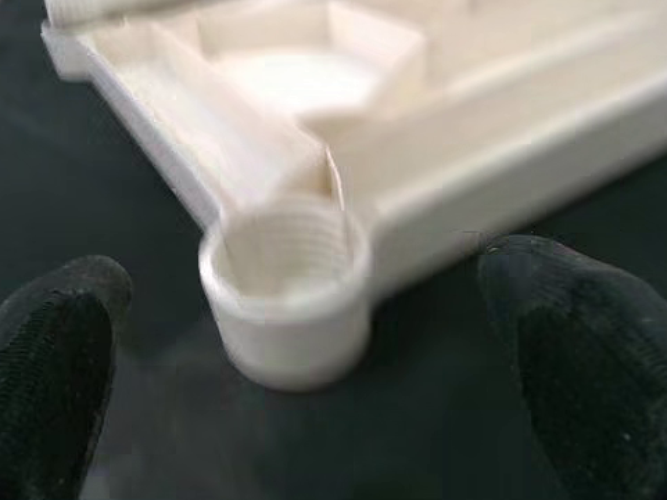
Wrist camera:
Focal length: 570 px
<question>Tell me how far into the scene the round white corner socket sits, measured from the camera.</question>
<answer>19.9 cm.</answer>
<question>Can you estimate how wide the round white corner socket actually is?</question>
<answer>5.2 cm.</answer>
